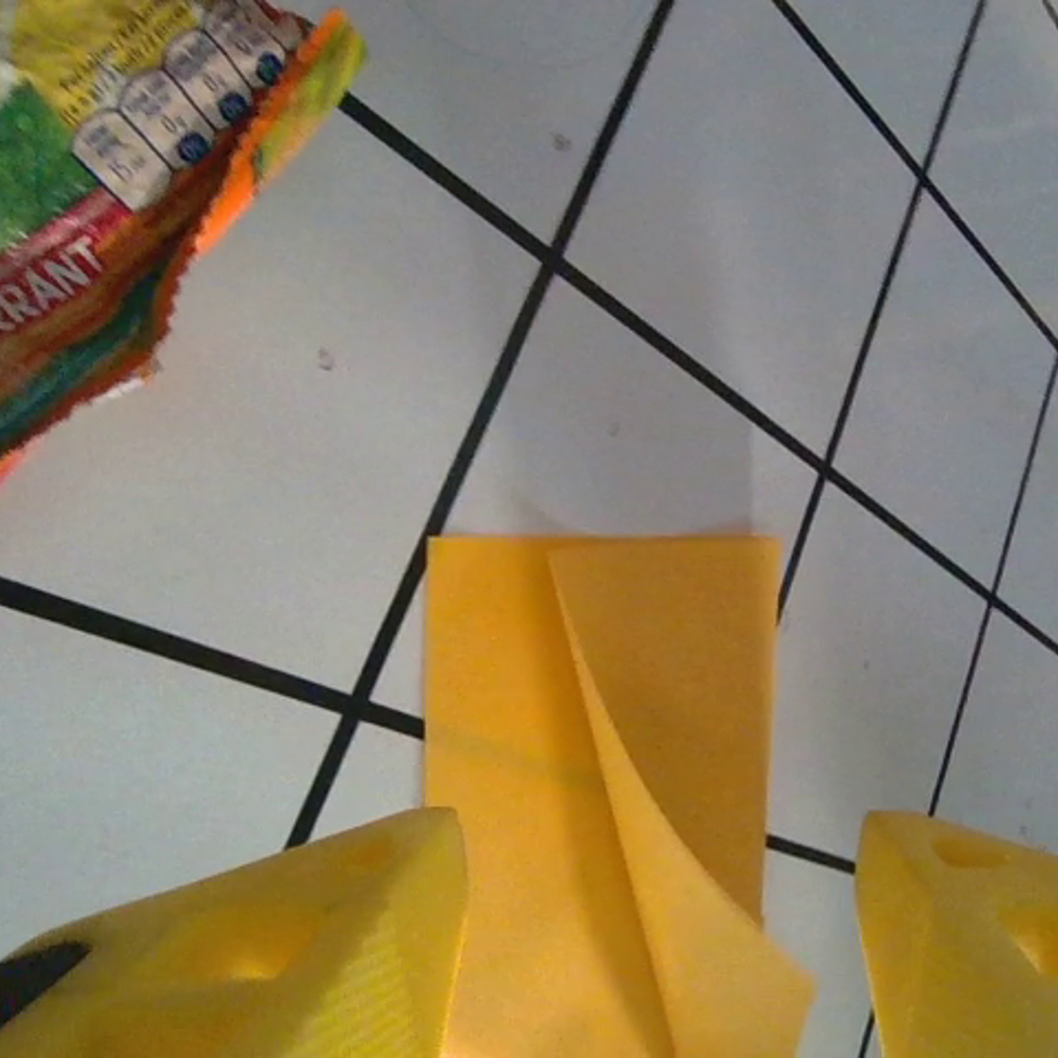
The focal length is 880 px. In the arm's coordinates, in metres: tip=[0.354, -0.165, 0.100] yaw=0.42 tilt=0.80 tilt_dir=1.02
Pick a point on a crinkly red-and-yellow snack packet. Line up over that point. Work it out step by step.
Crinkly red-and-yellow snack packet: pixel (100, 221)
Where the gripper would land: (342, 701)
Gap right in the picture ≈ -0.041 m
Gap up in the picture ≈ 0.075 m
Picture right, in the arm's axes = (cos(yaw), sin(yaw)) = (cos(0.42), sin(0.42)) = (0.913, 0.408)
Picture up, in the arm's axes = (-sin(yaw), cos(yaw)) = (-0.408, 0.913)
Move = gap right × picture right + gap up × picture up = -0.041 × (0.913, 0.408) + 0.075 × (-0.408, 0.913) = (-0.068, 0.052) m
Target = tip + move = (0.354, -0.165) + (-0.068, 0.052) = (0.286, -0.113) m
Length of the move = √((-0.068)² + 0.052²) = 0.086 m
Lined up before moving (within 0.02 m)? 0.086 ≥ 0.02, so no
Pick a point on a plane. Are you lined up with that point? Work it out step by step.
Plane: pixel (607, 750)
Where the gripper would land: (342, 701)
Gap right in the picture ≈ 0.059 m
Gap up in the picture ≈ -0.020 m
Picture right, in the arm's axes = (cos(yaw), sin(yaw)) = (cos(0.42), sin(0.42)) = (0.913, 0.408)
Picture up, in the arm's axes = (-sin(yaw), cos(yaw)) = (-0.408, 0.913)
Move = gap right × picture right + gap up × picture up = 0.059 × (0.913, 0.408) + (-0.020) × (-0.408, 0.913) = (0.062, 0.006) m
Target = tip + move = (0.354, -0.165) + (0.062, 0.006) = (0.416, -0.159) m
Length of the move = √(0.062² + 0.006²) = 0.062 m
Lined up (within 0.02 m)? 0.062 ≥ 0.02, so no
